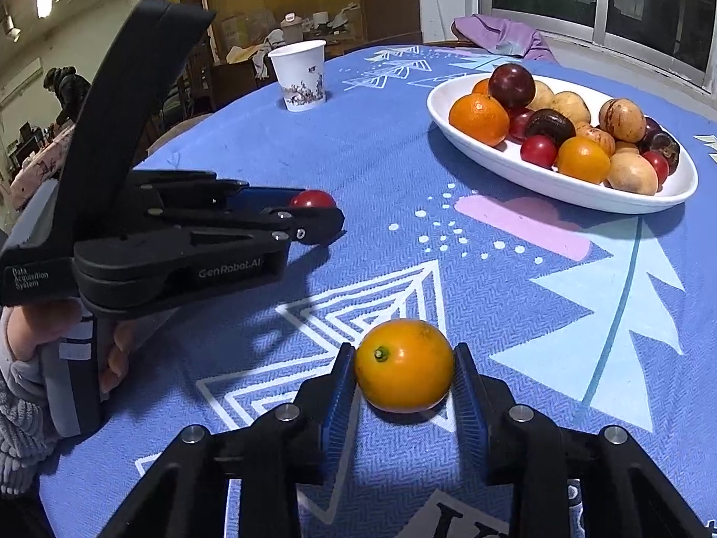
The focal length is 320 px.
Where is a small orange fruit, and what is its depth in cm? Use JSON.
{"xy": [481, 117], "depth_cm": 21.3}
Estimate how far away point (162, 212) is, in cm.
10.0
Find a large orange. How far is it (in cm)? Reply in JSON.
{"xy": [405, 358], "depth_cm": 10.5}
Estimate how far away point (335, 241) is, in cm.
19.5
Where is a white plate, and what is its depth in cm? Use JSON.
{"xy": [501, 159], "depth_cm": 18.1}
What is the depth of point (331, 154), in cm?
26.8
